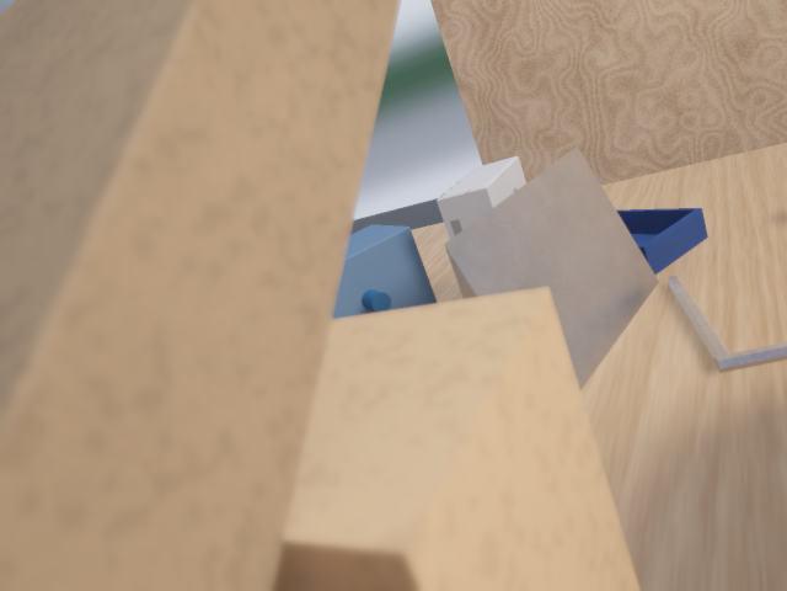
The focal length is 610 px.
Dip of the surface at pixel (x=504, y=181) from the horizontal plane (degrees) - 89 degrees
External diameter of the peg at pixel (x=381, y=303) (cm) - 0.9 cm
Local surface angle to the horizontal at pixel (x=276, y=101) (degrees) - 90 degrees
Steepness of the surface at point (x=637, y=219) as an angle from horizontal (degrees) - 90 degrees
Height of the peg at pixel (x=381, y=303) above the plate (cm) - 1.1 cm
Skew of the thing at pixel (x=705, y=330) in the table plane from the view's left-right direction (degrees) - 79 degrees
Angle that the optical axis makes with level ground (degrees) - 18 degrees
